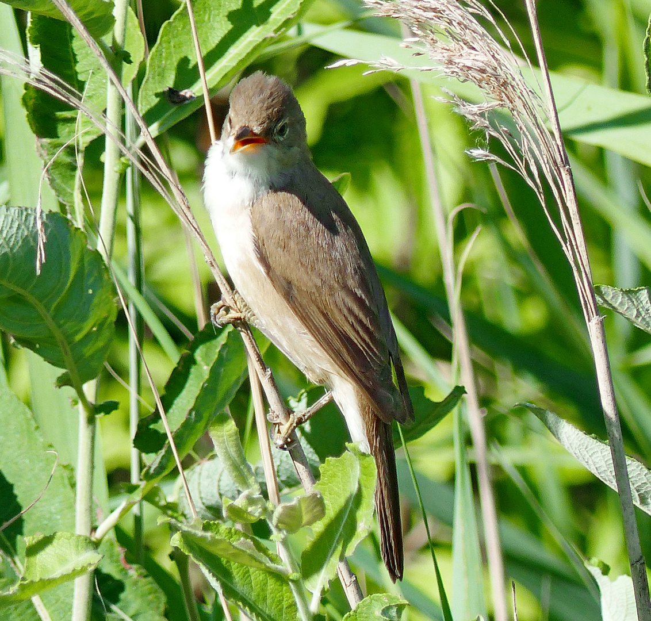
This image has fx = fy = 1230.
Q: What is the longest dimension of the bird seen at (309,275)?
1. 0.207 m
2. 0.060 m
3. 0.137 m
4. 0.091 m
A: 3.
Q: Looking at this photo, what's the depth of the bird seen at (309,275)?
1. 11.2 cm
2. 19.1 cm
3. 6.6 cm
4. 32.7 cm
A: 4.
